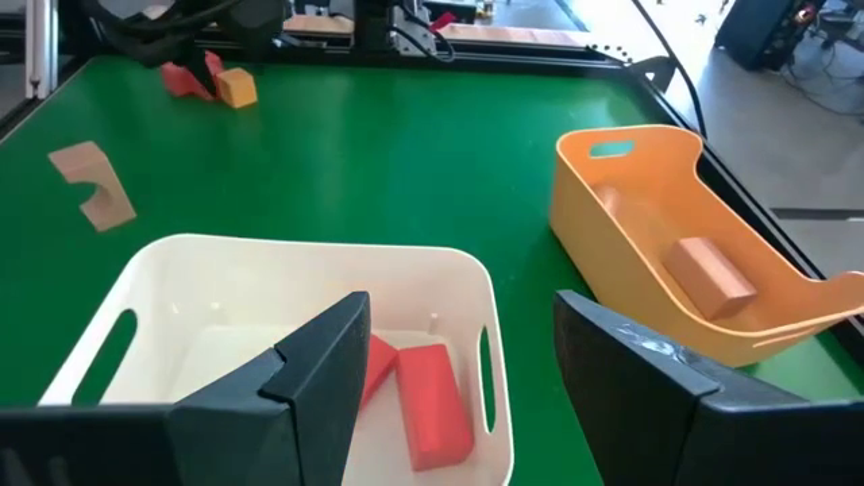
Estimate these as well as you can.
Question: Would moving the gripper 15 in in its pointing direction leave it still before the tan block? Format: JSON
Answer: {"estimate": false}

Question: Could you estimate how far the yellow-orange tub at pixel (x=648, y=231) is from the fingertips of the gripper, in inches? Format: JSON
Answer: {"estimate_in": 13.3}

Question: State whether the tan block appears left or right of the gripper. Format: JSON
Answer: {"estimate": "right"}

